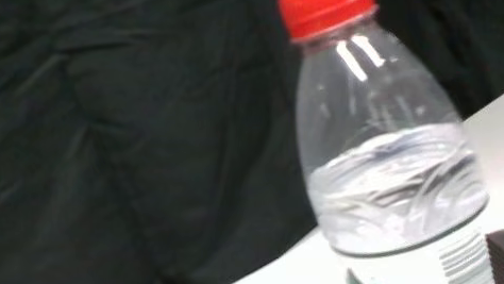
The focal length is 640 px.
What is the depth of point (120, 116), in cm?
53.6
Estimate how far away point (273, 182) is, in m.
0.600
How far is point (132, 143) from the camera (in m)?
0.544
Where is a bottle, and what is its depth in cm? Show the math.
Pixel: (399, 196)
Edges: (305, 180), (464, 133)
Apparent size = √((464 − 305)² + (180 − 133)²) = 166 px
Real size ≈ 6.1 cm
Depth = focal length × real size / apparent size = 640 × 6.1 / 166 = 23.5 cm
